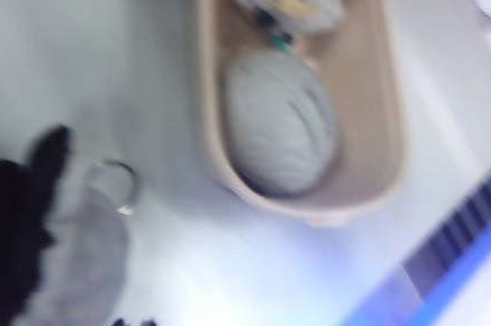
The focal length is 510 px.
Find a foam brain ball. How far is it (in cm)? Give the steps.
Position in the image: (278, 110)
Edges: (274, 50), (286, 195)
Size in the image = √((286 − 274)² + (195 − 50)²) = 145 px
True size ≈ 7.0 cm
Depth = focal length × true size / size in the image = 510 × 7.0 / 145 = 24.6 cm
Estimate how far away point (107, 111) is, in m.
0.25
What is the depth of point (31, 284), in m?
0.16
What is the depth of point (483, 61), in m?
0.37
